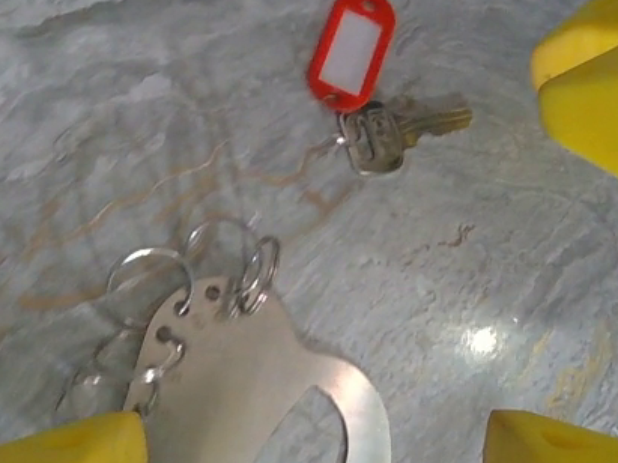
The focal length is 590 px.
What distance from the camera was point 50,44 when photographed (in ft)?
0.535

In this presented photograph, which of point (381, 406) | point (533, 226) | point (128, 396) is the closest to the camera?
point (128, 396)

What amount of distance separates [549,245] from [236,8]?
0.447 feet

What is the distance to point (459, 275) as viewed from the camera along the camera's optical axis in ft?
0.646

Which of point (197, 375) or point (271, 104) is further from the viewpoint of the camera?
point (271, 104)

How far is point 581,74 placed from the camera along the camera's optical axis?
14.9cm

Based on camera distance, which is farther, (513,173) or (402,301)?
(513,173)

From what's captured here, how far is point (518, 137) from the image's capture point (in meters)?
0.218

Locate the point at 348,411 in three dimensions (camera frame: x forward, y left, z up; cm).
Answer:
(17.3, -1.1, -5.3)

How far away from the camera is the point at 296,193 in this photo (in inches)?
7.14

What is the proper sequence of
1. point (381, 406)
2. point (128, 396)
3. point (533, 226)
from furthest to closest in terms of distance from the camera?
point (533, 226) > point (381, 406) > point (128, 396)

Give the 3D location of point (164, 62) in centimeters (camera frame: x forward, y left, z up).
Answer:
(17.4, 4.3, 5.0)

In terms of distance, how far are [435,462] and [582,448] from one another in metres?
0.114

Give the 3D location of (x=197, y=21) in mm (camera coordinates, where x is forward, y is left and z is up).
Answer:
(180, 34, 65)

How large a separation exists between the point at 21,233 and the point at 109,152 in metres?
0.032

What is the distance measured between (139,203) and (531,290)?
0.135 meters

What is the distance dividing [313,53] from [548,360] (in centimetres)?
13.1

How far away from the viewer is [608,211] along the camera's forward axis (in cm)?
22.7

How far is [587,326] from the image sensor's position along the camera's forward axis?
8.35 inches

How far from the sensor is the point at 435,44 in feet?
0.695

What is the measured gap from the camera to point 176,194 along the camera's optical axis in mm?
168

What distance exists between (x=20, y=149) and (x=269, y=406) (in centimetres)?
9.7

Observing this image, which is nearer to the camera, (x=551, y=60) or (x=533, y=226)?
(x=551, y=60)
